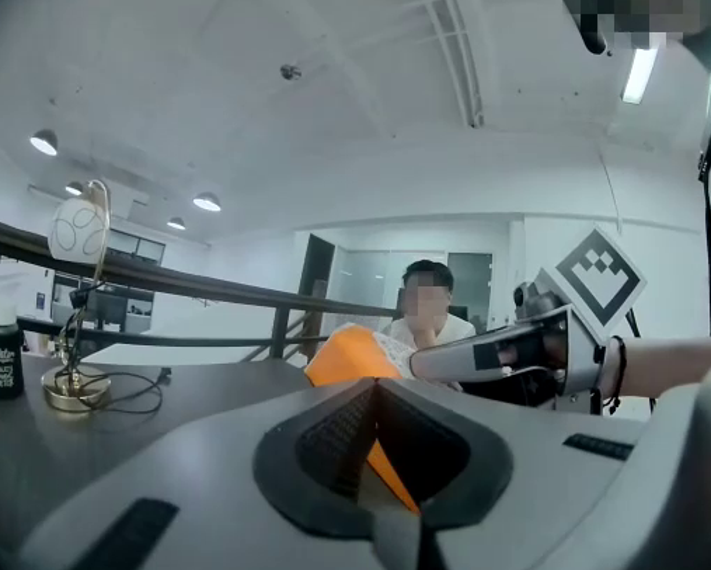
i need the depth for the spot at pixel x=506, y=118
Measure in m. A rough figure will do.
1.7
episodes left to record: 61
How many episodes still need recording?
61 episodes
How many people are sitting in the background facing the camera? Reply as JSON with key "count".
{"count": 1}
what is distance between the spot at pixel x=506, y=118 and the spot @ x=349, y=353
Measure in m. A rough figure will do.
3.1
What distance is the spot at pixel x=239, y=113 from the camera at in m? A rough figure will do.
2.4
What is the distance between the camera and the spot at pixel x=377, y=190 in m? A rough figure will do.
2.6
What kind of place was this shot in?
Indoor office-like room with white walls
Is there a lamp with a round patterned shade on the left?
Yes, there is
